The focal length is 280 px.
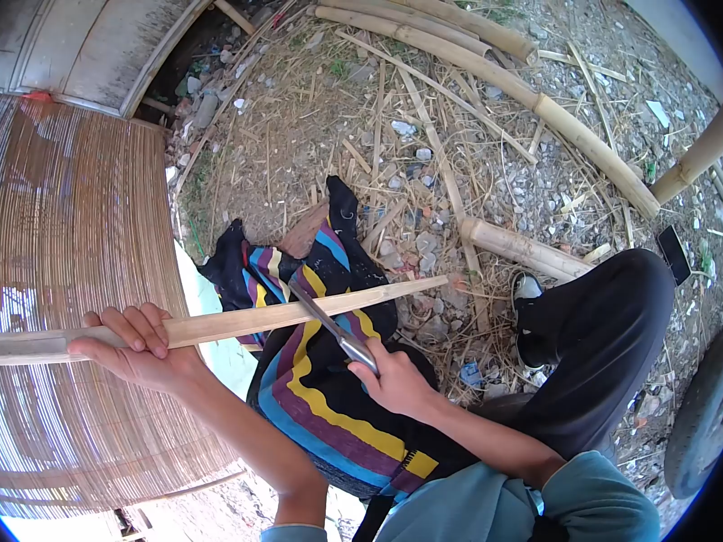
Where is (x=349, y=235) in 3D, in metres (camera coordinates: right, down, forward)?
(-0.037, -0.106, 0.828)

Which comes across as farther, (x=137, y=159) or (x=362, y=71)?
(x=137, y=159)

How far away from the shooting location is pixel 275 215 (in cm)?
105.3

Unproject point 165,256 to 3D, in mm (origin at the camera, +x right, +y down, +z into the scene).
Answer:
(-1012, -66, 1173)

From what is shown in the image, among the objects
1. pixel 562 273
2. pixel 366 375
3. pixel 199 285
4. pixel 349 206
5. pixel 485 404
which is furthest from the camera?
pixel 199 285

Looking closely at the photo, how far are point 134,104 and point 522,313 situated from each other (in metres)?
2.19

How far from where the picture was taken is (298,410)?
0.40m

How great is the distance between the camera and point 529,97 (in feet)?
1.84

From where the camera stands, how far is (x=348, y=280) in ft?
2.57

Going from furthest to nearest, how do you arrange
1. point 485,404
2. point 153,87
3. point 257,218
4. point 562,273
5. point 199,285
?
point 153,87, point 199,285, point 257,218, point 485,404, point 562,273

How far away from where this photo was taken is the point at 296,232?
933 mm

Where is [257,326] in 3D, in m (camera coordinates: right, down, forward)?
(-0.111, 0.060, 0.280)

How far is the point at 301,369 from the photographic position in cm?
48.3

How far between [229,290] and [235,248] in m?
0.18

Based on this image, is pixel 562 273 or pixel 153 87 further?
pixel 153 87

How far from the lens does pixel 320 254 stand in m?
0.86

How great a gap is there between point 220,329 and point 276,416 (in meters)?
0.22

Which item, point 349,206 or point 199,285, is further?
point 199,285

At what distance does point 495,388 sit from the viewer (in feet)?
2.13

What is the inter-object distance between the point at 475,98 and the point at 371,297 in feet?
2.41

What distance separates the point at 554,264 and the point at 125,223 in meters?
1.69

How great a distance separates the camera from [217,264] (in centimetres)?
106.6

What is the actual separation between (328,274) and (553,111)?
0.84 metres
